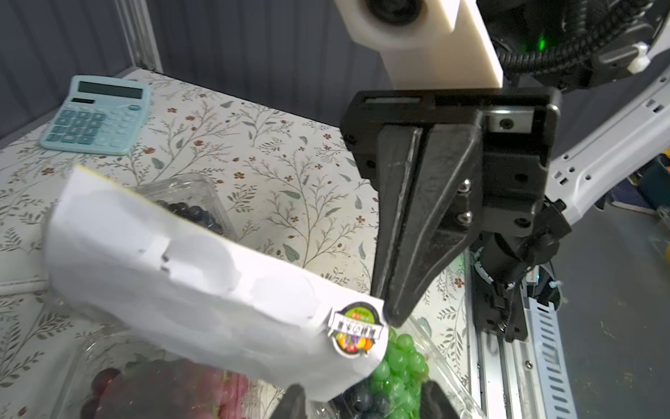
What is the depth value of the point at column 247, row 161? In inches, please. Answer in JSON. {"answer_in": 22.3}
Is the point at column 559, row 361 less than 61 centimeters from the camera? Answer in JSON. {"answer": true}
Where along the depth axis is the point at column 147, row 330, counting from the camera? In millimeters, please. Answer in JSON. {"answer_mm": 115}
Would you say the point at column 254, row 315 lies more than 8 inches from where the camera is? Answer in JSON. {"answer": false}
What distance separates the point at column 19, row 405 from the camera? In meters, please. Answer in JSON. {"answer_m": 0.304}
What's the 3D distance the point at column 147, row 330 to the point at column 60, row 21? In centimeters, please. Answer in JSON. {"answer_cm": 71.0}
